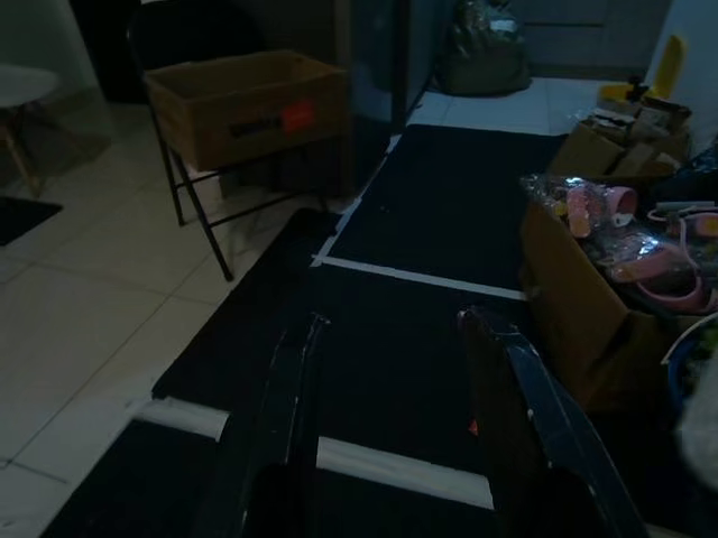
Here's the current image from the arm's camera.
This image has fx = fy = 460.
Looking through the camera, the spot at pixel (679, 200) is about 1015 millimetres away.
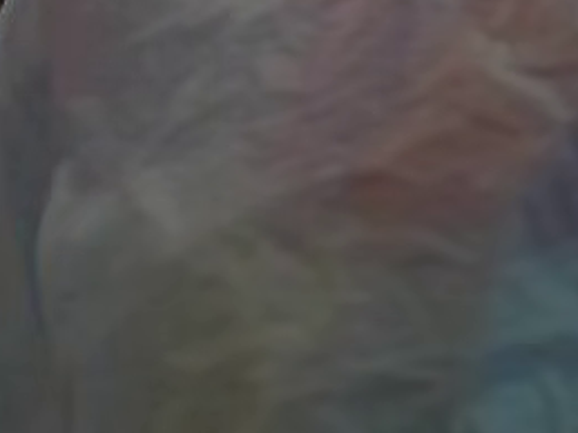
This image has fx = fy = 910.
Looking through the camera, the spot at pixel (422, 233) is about 90 millimetres away.
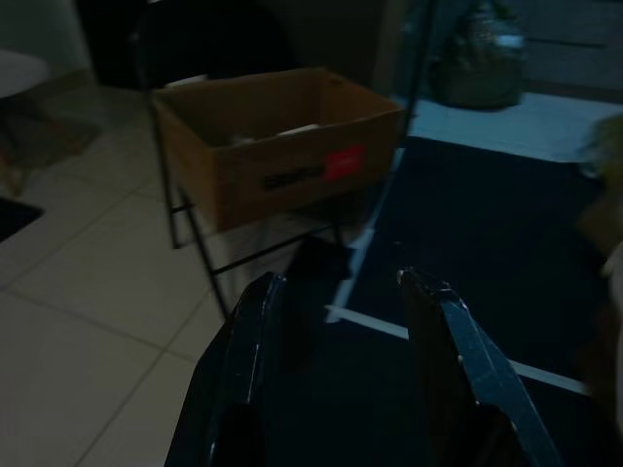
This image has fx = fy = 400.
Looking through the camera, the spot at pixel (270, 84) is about 944 millimetres away.
